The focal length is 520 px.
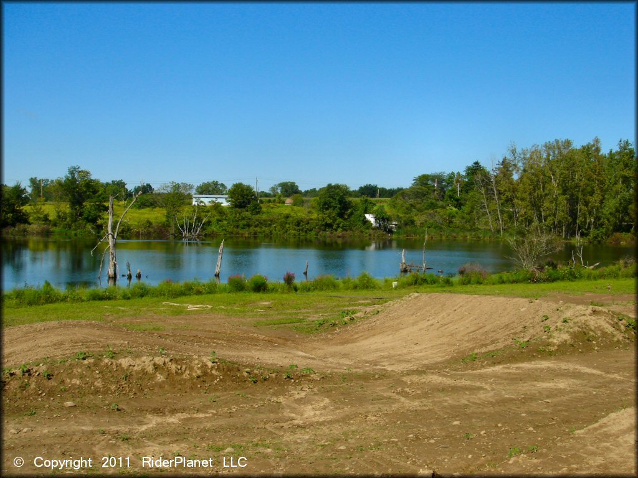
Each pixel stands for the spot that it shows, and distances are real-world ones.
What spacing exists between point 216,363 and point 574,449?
7.42 m

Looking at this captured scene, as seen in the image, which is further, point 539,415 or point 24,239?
point 24,239

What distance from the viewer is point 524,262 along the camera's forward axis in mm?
34406

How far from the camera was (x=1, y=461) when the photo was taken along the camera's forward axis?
7.55 m

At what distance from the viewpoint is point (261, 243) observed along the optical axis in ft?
252

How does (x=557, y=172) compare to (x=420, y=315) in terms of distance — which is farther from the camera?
(x=557, y=172)

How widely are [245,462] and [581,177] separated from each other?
236 feet

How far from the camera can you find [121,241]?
70812mm

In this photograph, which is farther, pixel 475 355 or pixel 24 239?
pixel 24 239

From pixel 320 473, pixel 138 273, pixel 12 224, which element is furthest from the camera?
pixel 138 273

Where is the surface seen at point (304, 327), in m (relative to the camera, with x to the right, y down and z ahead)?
(-0.53, 3.17, 18.61)

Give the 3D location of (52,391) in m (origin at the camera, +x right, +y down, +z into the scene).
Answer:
(-5.32, 3.06, 10.34)

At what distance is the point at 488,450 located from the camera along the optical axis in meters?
8.07

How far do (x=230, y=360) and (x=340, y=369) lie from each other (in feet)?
9.09

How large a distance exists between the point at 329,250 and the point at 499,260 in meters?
21.6

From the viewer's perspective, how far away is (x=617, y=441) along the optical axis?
763 cm

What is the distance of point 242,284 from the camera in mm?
27766

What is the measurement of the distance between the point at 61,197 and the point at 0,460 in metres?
23.8

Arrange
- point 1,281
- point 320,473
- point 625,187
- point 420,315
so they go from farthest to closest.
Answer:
point 625,187 → point 420,315 → point 1,281 → point 320,473

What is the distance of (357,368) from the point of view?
13.2 m

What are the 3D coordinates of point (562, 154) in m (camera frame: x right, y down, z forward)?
(35.45, -12.30, 75.44)

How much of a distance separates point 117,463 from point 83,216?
31.0 metres

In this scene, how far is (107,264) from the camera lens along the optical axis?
150 ft
